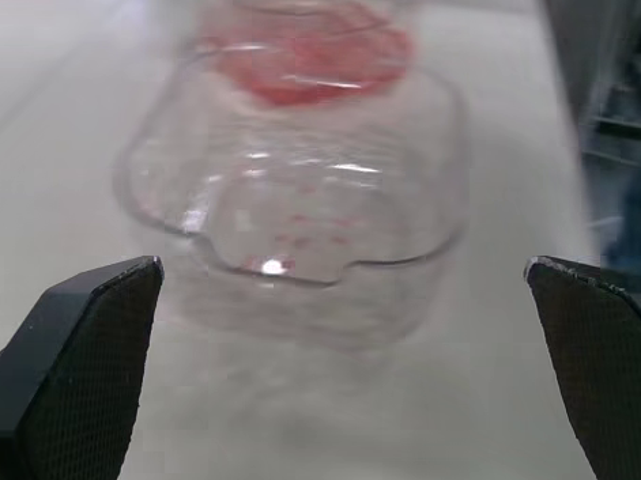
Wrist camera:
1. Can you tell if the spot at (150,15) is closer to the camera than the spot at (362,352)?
No.
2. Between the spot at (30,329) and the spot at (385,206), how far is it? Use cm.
26.5
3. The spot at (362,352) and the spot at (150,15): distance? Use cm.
37.5
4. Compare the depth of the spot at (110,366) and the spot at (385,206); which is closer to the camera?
spot at (110,366)
